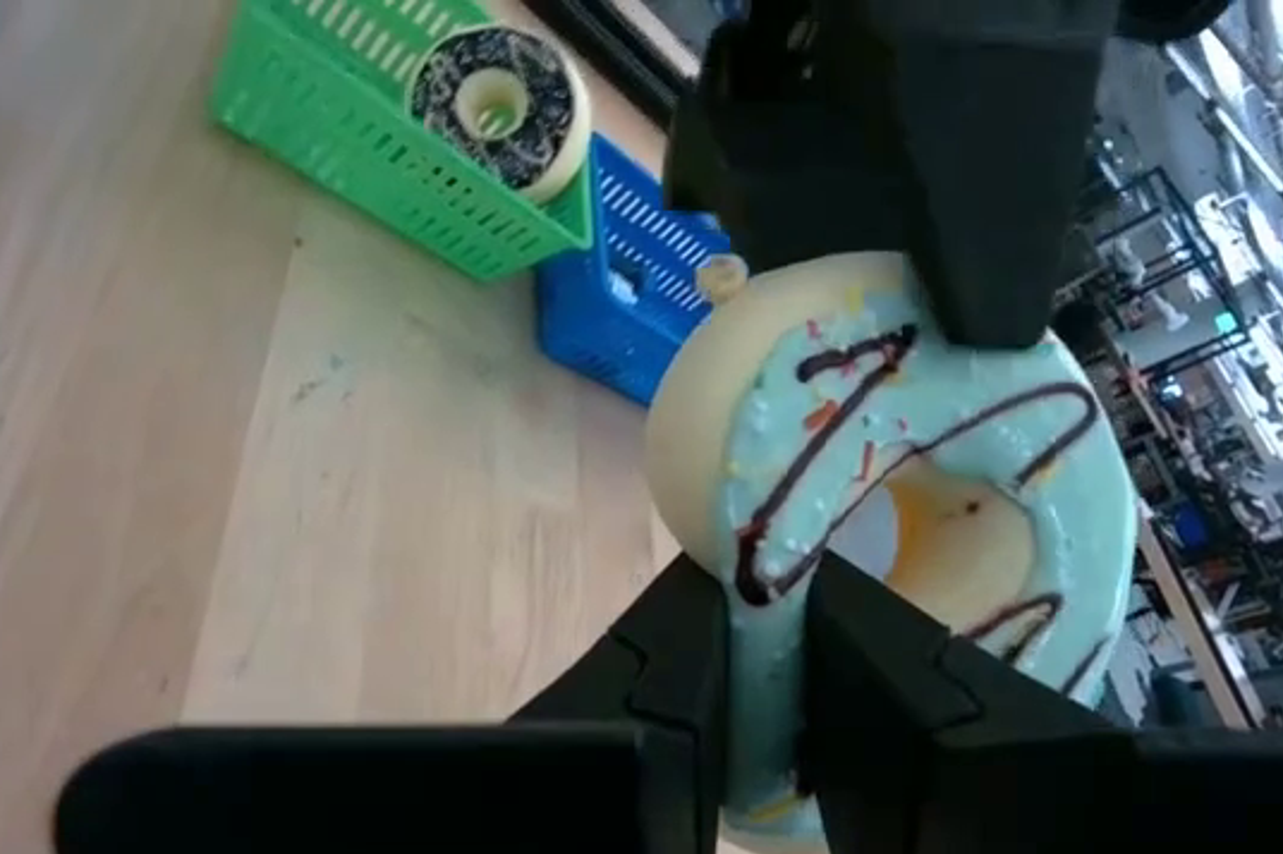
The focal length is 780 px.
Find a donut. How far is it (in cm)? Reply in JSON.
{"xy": [499, 92], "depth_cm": 33.0}
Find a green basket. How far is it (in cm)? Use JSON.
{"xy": [451, 214], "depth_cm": 31.1}
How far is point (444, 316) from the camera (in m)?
0.328
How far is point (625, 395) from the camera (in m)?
0.404
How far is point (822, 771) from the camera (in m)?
0.085
